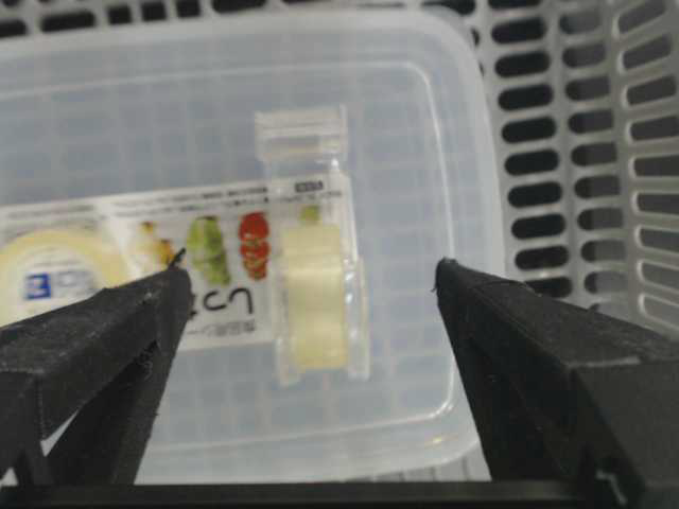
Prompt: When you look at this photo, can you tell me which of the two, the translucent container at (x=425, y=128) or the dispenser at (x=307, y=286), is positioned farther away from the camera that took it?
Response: The translucent container

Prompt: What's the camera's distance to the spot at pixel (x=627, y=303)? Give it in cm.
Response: 29.6 cm

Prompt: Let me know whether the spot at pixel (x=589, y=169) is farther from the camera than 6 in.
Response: Yep

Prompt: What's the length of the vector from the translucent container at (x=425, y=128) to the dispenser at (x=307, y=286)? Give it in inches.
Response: 2.8 in

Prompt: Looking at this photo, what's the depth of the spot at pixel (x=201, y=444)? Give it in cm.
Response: 23.0 cm

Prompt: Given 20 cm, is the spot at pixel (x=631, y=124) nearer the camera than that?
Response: Nope

